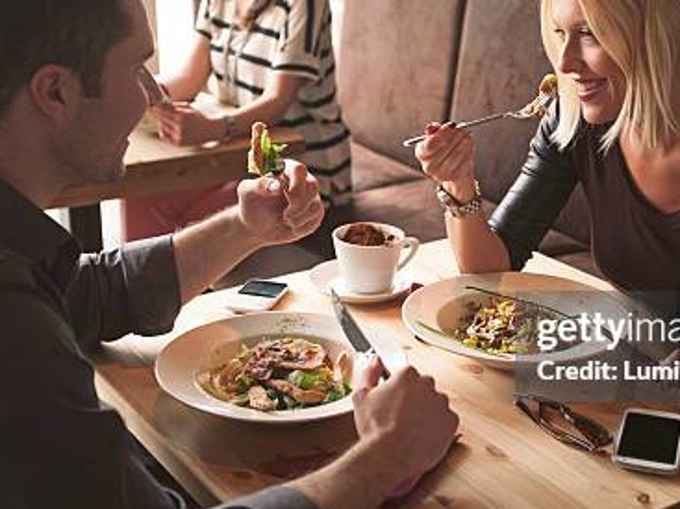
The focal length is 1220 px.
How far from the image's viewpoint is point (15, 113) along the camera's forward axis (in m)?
1.23

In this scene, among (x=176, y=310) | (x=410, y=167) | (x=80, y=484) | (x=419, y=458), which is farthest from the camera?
(x=410, y=167)

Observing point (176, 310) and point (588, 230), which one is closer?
point (176, 310)

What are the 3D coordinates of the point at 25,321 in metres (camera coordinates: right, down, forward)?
(-0.28, 0.06, 1.10)

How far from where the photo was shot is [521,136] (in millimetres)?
3061

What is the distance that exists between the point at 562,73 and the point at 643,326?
0.45m

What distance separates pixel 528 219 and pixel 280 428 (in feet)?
2.48

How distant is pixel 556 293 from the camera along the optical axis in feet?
5.75

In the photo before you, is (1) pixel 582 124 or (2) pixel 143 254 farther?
(1) pixel 582 124

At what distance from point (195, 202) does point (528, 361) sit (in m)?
1.71

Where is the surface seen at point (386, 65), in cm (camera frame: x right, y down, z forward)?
(14, -57, 368)

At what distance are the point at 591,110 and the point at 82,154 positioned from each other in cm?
90

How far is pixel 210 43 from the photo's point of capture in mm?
3355

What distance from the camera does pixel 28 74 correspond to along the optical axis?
1.21 m

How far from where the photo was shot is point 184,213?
311 centimetres

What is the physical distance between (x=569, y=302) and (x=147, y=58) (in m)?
0.71

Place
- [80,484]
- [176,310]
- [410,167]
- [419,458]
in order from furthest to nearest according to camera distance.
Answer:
[410,167] → [176,310] → [419,458] → [80,484]

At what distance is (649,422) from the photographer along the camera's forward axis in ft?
4.55

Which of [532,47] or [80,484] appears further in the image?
[532,47]

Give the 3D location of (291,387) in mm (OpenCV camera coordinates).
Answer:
(-57, 160, 1478)

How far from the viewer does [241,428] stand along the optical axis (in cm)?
143

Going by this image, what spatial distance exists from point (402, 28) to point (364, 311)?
1997 mm

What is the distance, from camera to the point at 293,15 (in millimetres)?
3031
